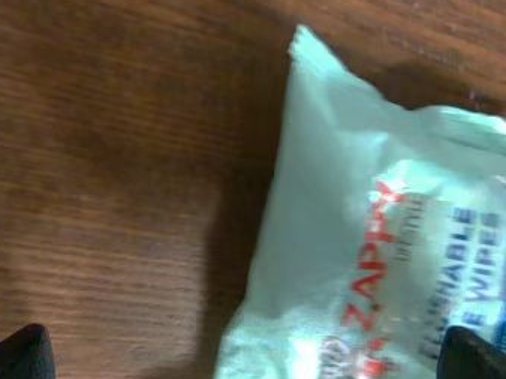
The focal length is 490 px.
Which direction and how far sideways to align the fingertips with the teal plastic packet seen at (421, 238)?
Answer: Right 0.034 m
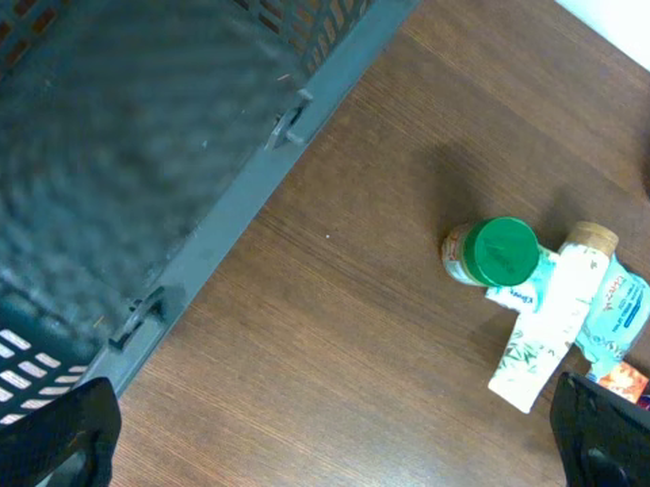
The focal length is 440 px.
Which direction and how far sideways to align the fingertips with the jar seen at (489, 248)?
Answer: Right 0.139 m
